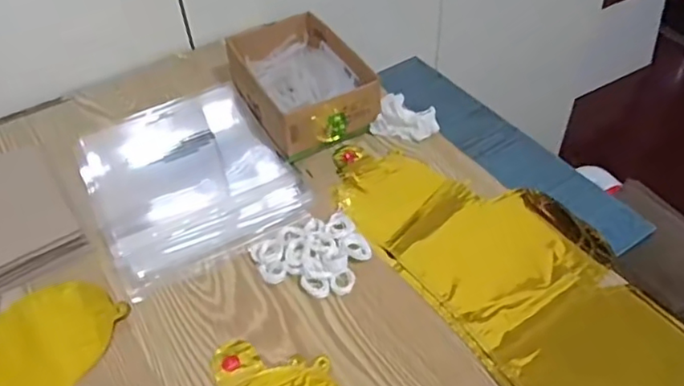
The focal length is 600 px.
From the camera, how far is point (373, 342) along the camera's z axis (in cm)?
52.4

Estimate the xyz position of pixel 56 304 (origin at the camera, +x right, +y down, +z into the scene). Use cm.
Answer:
(-26.4, 10.3, 55.1)

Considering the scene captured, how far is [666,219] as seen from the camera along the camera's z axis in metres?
0.947

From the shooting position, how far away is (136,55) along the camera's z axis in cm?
85.8

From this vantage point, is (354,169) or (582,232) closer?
(582,232)

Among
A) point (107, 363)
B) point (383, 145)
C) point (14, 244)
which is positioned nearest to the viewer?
point (107, 363)

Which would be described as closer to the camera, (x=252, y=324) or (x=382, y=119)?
(x=252, y=324)

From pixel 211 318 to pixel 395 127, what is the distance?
312mm

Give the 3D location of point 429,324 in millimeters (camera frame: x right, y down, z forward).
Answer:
(78, 117, 531)

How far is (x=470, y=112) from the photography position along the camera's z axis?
75.6 centimetres

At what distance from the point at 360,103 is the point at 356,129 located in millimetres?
34

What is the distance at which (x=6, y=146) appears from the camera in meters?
0.727

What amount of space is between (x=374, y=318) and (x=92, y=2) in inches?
22.96

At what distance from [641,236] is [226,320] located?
0.438 metres

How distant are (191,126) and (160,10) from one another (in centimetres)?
20.9

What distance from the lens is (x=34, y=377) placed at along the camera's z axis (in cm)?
50.7

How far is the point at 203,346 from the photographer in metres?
0.526

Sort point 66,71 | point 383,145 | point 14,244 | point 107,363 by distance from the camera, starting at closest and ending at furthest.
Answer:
point 107,363
point 14,244
point 383,145
point 66,71

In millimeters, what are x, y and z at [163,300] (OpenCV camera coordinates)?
(-168, 101, 560)

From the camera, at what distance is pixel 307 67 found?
0.751 m

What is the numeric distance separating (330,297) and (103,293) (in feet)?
0.697

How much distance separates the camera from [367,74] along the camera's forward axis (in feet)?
2.323

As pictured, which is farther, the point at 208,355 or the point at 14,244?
the point at 14,244
